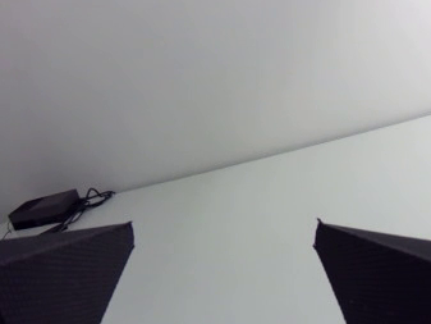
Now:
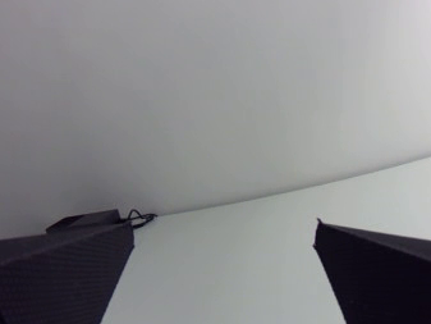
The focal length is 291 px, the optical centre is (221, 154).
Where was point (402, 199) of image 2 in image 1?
[360, 168]
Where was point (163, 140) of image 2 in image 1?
[117, 116]
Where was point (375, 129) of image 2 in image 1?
[332, 100]
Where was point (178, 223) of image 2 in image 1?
[136, 200]
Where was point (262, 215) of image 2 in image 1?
[219, 188]
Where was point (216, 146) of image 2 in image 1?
[171, 120]
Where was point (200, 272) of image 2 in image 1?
[158, 248]
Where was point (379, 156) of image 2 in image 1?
[336, 127]
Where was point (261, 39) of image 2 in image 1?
[215, 11]
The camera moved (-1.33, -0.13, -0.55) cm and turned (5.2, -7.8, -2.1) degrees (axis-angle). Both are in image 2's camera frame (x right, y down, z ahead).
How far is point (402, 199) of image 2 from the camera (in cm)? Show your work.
Match in image 1: (360, 168)
Lens distortion: too large to triangulate
Depth by eye ≈ 51.0 cm
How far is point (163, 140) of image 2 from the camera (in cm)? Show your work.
Match in image 1: (117, 116)
Lens distortion: too large to triangulate
Depth by eye ≈ 81.4 cm
